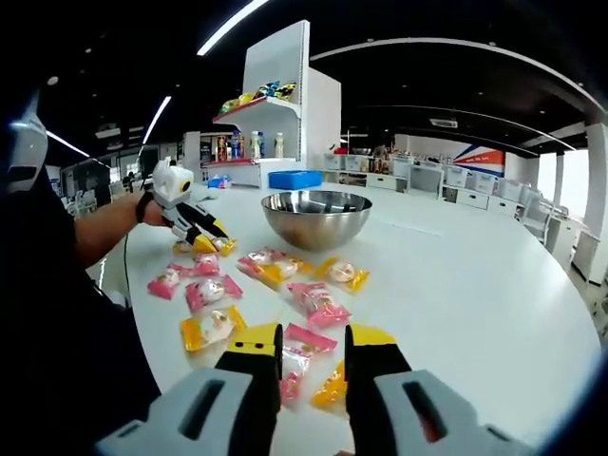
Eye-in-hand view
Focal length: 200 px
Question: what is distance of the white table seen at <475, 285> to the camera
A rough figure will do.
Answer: ~0.23m

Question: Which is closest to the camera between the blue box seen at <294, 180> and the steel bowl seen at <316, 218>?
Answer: The steel bowl

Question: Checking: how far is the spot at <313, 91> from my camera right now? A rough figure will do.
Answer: ~2.65m

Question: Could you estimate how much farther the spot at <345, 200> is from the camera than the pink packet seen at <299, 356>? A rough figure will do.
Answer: ~0.28m

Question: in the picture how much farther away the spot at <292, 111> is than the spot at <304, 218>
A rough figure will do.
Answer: ~0.86m

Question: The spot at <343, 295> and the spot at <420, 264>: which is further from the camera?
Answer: The spot at <420, 264>

